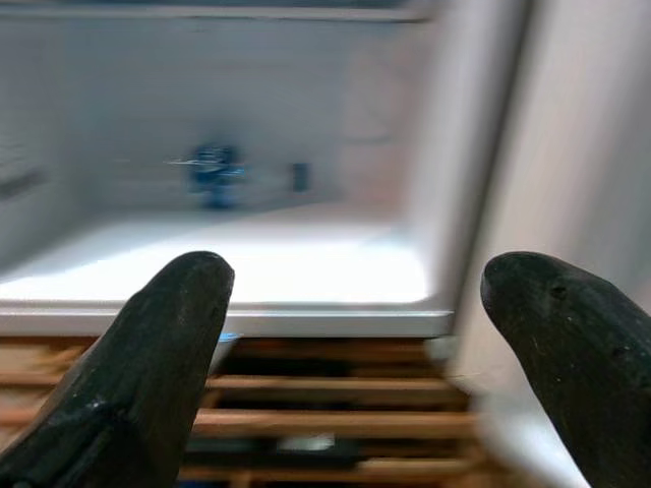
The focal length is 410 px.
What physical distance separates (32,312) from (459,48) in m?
0.346

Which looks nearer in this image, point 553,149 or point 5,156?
point 553,149

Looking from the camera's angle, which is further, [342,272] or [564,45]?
[342,272]

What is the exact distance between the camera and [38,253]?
35.5 cm

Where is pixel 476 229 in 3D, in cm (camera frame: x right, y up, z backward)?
(9.4, 0.6, -25.3)

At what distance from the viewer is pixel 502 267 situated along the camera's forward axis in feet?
0.298

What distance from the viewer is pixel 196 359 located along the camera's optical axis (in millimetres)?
76

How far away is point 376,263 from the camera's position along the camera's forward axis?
359 mm

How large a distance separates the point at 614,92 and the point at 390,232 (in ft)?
0.888

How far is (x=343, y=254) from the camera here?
0.371 metres

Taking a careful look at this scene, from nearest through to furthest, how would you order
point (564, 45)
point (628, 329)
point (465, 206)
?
point (628, 329) → point (564, 45) → point (465, 206)

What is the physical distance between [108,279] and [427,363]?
0.261 meters

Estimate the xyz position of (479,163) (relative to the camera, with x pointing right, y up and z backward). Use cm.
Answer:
(8.8, 4.3, -23.3)

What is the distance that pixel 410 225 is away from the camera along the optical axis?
1.213 feet

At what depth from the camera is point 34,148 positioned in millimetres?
360

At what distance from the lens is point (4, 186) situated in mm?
331

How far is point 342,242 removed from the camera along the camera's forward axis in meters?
0.388

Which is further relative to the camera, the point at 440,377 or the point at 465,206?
the point at 440,377

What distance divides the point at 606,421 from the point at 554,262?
0.029 m

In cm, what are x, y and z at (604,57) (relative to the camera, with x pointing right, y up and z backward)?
(9.8, 6.3, -14.3)

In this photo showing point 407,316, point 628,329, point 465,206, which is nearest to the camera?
point 628,329

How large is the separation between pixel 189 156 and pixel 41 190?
135mm

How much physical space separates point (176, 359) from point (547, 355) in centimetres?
6.7
